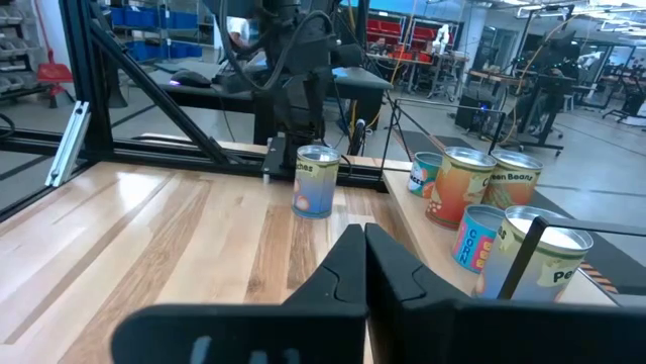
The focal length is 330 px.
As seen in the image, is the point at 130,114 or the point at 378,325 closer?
the point at 378,325

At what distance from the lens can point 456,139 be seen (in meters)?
4.096

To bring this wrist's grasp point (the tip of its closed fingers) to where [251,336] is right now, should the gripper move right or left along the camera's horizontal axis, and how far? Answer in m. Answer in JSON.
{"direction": "left", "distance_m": 0.019}

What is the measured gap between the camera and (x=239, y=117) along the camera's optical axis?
3.498 ft

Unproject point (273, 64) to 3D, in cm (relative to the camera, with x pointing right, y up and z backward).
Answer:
(-6.8, 15.3, -41.4)

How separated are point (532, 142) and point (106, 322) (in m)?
4.478

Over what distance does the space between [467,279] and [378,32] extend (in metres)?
4.124

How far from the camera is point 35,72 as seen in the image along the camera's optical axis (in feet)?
11.007

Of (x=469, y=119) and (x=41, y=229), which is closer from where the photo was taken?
(x=41, y=229)

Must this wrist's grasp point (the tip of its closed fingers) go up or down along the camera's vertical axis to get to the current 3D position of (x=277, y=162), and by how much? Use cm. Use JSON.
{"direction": "up", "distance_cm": 6.3}

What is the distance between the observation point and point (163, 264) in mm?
385

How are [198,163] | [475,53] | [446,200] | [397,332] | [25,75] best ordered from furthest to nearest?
1. [475,53]
2. [25,75]
3. [198,163]
4. [446,200]
5. [397,332]

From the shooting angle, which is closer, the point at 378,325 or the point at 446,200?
the point at 378,325

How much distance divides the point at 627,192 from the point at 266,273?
3901 millimetres

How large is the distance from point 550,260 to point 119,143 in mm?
714

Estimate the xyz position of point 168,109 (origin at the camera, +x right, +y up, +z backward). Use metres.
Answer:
(-0.279, 0.132, -0.573)

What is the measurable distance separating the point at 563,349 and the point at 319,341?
0.090ft

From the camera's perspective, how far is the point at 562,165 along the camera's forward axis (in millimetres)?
3514

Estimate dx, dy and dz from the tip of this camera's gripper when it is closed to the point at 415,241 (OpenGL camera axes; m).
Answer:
(0.105, -0.054, -0.316)

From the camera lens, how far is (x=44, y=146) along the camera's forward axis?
581 mm

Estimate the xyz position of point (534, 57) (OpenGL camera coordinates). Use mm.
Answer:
(2357, 1447, -3675)

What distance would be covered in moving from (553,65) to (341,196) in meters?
4.276

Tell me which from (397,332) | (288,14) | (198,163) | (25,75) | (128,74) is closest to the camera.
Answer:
(397,332)

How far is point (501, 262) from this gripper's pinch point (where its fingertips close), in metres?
0.241

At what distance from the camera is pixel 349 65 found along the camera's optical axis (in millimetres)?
444

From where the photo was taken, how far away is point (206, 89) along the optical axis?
998mm

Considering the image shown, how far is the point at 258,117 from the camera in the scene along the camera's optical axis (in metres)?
1.062
